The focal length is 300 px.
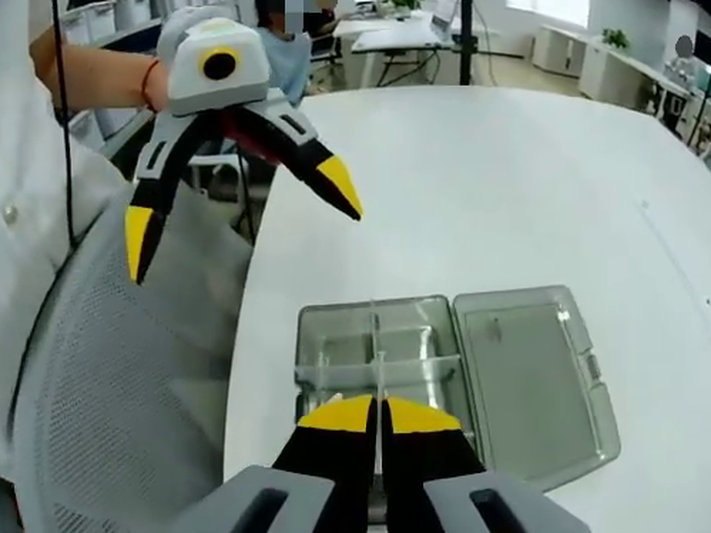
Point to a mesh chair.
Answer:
(109,414)

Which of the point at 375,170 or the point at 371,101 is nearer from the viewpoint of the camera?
the point at 375,170

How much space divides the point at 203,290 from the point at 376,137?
0.364 metres

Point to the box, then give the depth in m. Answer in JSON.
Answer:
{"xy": [413, 344], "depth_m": 0.245}

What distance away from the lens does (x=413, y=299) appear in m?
0.223

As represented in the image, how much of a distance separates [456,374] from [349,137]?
424 millimetres

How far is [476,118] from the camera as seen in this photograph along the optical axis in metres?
0.496

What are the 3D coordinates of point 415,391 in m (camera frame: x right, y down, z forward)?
(0.046, 0.098, 0.220)

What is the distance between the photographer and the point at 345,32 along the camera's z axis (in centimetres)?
155.0

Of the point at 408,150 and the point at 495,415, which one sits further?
the point at 408,150

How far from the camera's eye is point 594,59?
199.5 centimetres

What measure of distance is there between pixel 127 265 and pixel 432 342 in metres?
0.279

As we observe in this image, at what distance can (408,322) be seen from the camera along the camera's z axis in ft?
0.793

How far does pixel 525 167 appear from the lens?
0.385 metres

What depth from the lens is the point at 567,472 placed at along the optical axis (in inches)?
5.20

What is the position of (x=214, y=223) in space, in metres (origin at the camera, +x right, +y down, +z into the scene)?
(-0.157, -0.047, 0.306)

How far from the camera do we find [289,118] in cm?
21.0

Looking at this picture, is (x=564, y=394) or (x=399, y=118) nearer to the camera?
(x=564, y=394)

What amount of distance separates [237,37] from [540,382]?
0.322m
